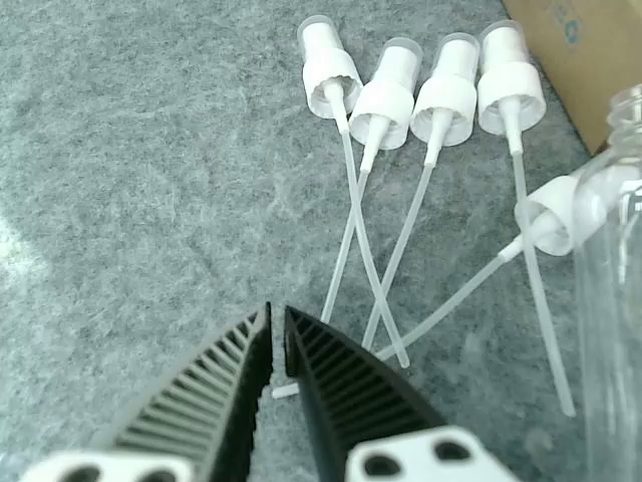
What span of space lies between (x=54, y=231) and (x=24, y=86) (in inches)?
3.10

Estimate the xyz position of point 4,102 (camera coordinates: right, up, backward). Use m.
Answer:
(-0.141, 0.063, -0.202)

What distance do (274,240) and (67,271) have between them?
7.8 cm

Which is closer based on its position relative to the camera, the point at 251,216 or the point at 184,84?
the point at 251,216

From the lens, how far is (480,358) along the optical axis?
14.6 centimetres

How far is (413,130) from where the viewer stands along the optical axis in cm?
17.0

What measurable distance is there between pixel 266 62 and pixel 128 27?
7.1 centimetres

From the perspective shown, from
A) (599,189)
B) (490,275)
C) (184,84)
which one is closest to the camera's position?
(599,189)

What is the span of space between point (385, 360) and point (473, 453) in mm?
76

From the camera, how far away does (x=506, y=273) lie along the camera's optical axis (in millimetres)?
155

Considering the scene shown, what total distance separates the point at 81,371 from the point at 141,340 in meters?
0.022

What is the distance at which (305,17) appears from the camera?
20.3 cm

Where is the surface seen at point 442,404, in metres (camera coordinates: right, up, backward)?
(0.038, -0.051, -0.143)

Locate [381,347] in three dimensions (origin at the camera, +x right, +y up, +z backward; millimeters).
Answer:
(20, -34, -150)

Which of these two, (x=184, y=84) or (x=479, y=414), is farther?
(x=184, y=84)

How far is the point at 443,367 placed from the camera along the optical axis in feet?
0.481

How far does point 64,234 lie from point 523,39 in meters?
0.194

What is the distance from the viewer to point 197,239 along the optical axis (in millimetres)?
168

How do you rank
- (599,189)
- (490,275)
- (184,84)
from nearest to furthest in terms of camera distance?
(599,189) → (490,275) → (184,84)

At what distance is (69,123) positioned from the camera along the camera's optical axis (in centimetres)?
19.4

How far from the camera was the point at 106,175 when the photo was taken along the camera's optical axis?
182 millimetres

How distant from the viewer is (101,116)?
19.3 cm
